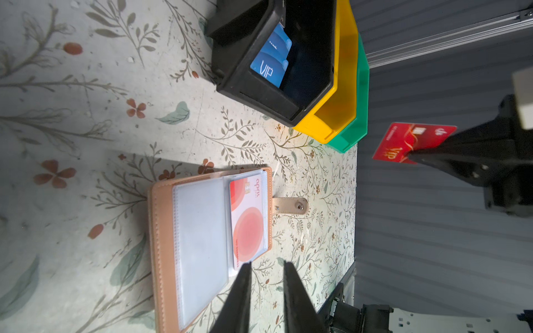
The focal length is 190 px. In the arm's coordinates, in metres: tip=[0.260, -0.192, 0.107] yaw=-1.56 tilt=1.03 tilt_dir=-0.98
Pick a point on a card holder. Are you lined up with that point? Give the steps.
Card holder: at (163, 230)
Going straight down, the gripper lands at: (192, 243)
Error right in the picture ≈ -0.022 m
Error up in the picture ≈ 0.014 m
Picture right, in the arm's axes = (cos(yaw), sin(yaw)) = (cos(-1.56), sin(-1.56)) = (0.011, -1.000)
Picture up, in the arm's axes = (-sin(yaw), cos(yaw)) = (1.000, 0.011)
Move = error right × picture right + error up × picture up = -0.022 × (0.011, -1.000) + 0.014 × (1.000, 0.011) = (0.014, 0.022) m
Target = tip + move = (0.260, -0.192) + (0.014, 0.022) = (0.274, -0.170) m
Distance to move = √(0.014² + 0.022²) = 0.026 m
Lined up (within 0.02 m)? 0.026 ≥ 0.02, so no
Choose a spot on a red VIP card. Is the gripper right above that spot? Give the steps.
Red VIP card: at (398, 143)
Going straight down, the gripper lands at: (192, 243)
Error right in the picture ≈ 0.193 m
Error up in the picture ≈ 0.077 m
Picture right, in the arm's axes = (cos(yaw), sin(yaw)) = (cos(-1.56), sin(-1.56)) = (0.011, -1.000)
Picture up, in the arm's axes = (-sin(yaw), cos(yaw)) = (1.000, 0.011)
Move = error right × picture right + error up × picture up = 0.193 × (0.011, -1.000) + 0.077 × (1.000, 0.011) = (0.079, -0.192) m
Target = tip + move = (0.260, -0.192) + (0.079, -0.192) = (0.339, -0.384) m
Distance to move = √(0.079² + (-0.192)²) = 0.208 m
Lined up (within 0.02 m)? 0.208 ≥ 0.02, so no
